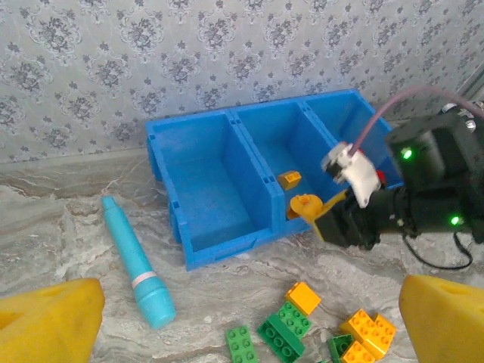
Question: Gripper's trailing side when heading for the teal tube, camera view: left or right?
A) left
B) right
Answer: B

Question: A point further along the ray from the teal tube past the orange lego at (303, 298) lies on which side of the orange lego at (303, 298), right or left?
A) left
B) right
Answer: B

